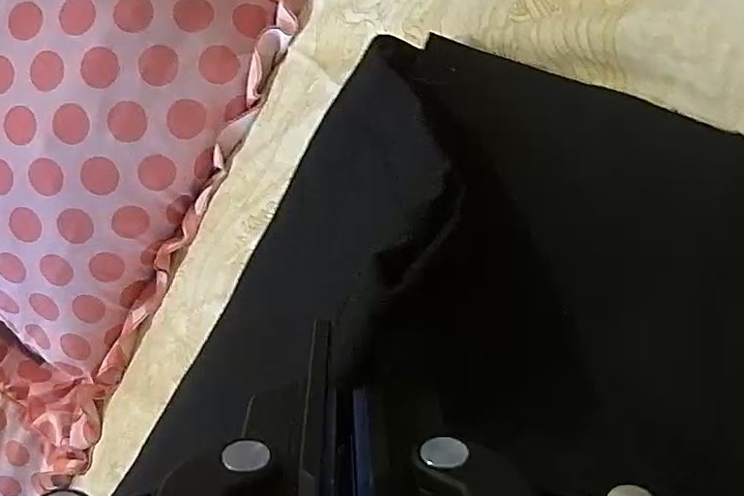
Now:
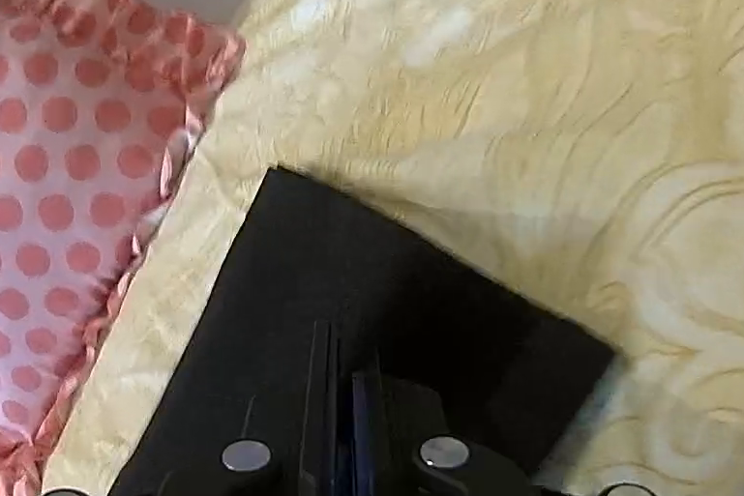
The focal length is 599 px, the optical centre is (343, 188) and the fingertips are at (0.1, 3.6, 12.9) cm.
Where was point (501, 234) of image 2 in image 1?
out of view
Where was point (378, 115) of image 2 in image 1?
out of view
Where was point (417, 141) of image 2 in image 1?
out of view
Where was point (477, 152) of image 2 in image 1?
out of view
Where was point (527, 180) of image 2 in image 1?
out of view
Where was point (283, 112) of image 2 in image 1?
out of view
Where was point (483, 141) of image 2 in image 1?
out of view
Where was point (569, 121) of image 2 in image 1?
out of view
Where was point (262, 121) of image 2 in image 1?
[382, 5]
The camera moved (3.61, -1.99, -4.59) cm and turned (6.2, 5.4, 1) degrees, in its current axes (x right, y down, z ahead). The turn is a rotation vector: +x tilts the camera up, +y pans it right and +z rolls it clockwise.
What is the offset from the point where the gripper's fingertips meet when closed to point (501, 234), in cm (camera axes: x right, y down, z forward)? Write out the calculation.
Same point in image 1: out of view, so can't triangulate
Depth by eye ≈ 14.3 cm
Right of the camera = (x - centre x) * depth / focal length = (501 - 343) * 14.3 / 599 = 3.8 cm
Down from the camera = (y - centre y) * depth / focal length = (234 - 188) * 14.3 / 599 = 1.1 cm
From the fingertips = (right, down, depth) - fingertips = (3.8, 1.1, 14.3) - (0.1, 3.6, 12.9) = (3.7, -2.5, 1.4) cm
If I closed now, would that point be between the fingertips? no
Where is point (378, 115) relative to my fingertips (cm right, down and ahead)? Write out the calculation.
Same point in image 1: out of view, so can't triangulate
Depth by eye ≈ 22.5 cm
Right of the camera = (x - centre x) * depth / focal length = (378 - 343) * 22.5 / 599 = 1.3 cm
Down from the camera = (y - centre y) * depth / focal length = (115 - 188) * 22.5 / 599 = -2.7 cm
From the fingertips = (right, down, depth) - fingertips = (1.3, -2.7, 22.5) - (0.1, 3.6, 12.9) = (1.2, -6.3, 9.6) cm
If I closed now, would that point be between the fingertips? no
